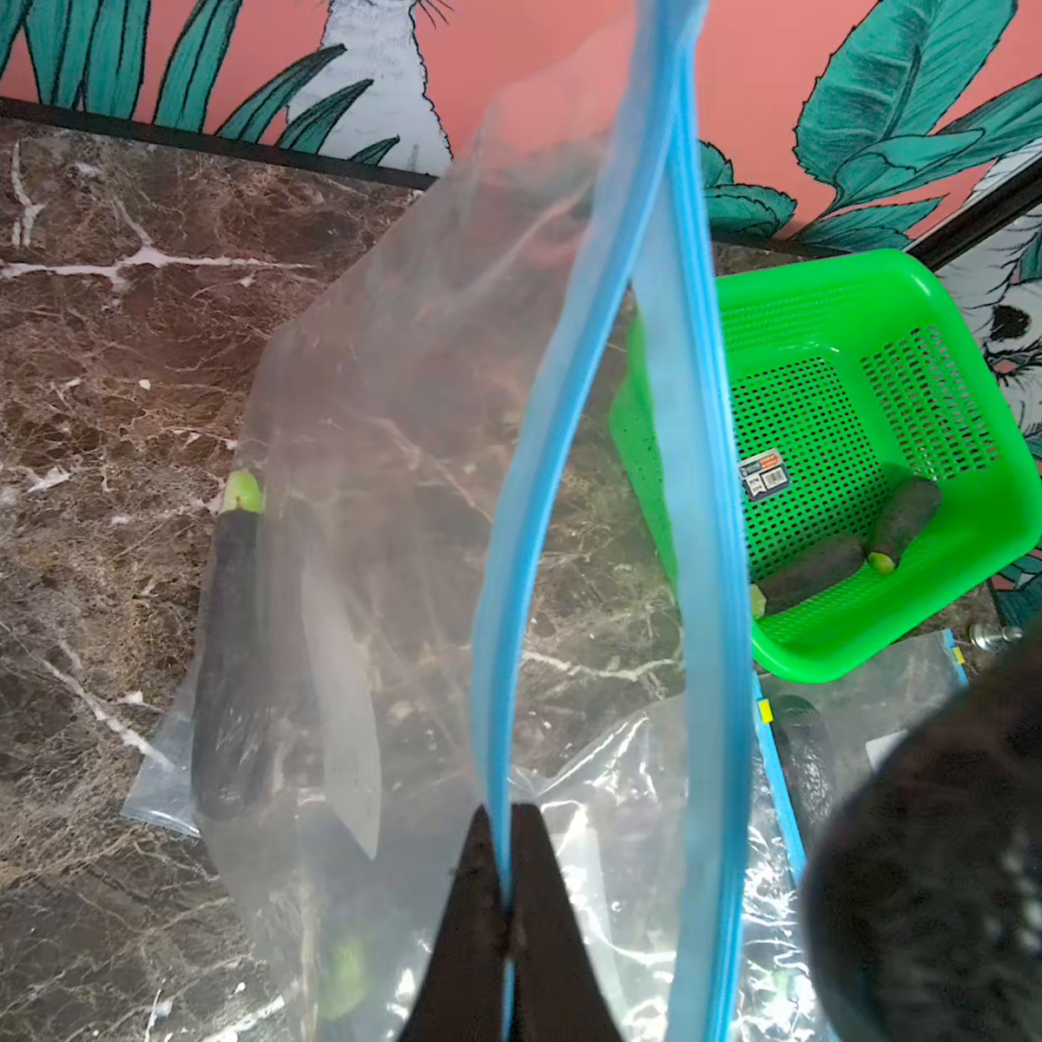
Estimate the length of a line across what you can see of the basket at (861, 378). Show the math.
Physical size ≈ 21.0 cm
Edges: (779, 473), (1026, 449)
Apparent size = √((1026 - 779)² + (473 - 449)²) = 248 px
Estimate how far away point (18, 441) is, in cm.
32.7
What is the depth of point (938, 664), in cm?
53.1
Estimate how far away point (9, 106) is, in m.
0.374
